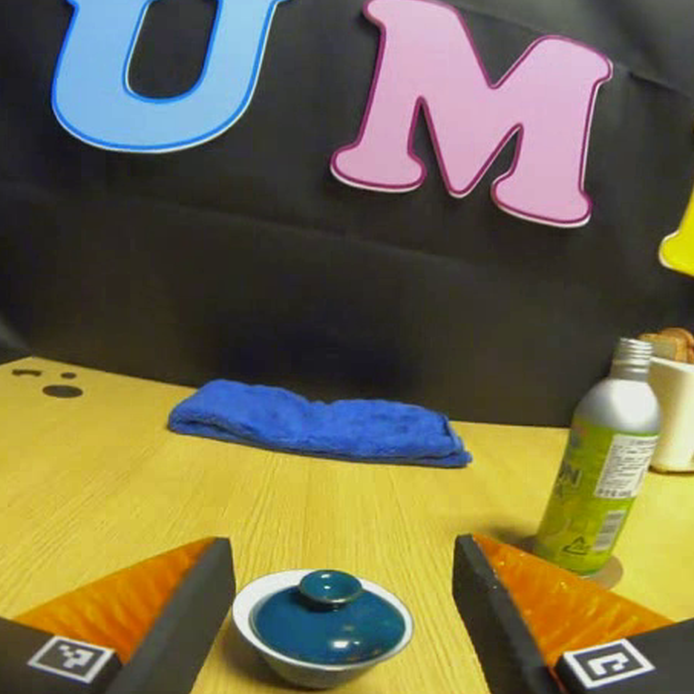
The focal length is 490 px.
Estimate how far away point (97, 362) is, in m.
0.640
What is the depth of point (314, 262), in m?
0.605
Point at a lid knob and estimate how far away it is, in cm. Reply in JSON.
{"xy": [331, 590], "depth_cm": 15.8}
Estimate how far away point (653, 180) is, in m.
0.586
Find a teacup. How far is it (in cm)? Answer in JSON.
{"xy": [322, 653], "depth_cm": 13.5}
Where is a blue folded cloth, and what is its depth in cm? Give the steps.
Position in the image: (322, 425)
Edges: (175, 407), (463, 443)
Size in pixels = sqrt((463 - 175)^2 + (443 - 407)^2) = 290 px
True size ≈ 31.3 cm
Depth = focal length * true size / size in pixels = 490 * 31.3 / 290 = 52.9 cm
